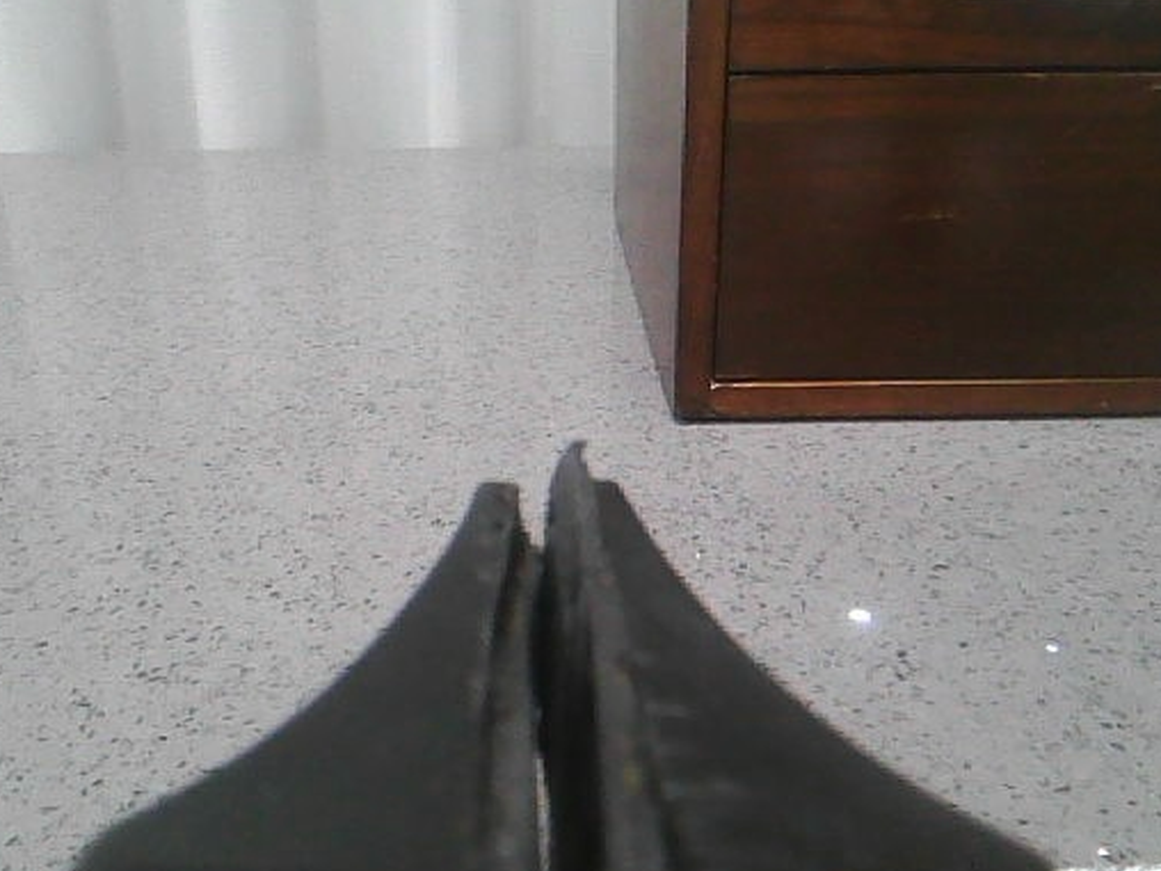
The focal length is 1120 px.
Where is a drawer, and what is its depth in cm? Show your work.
Location: (974, 225)
Edges: (997, 74), (997, 380)
Size in the image = 380 - 74 = 306 px
True size: about 10.0 cm
Depth = focal length * true size / size in the image = 1120 * 10.0 / 306 = 36.6 cm
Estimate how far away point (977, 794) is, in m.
0.221
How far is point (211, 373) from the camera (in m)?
0.416
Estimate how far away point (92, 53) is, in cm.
74.7
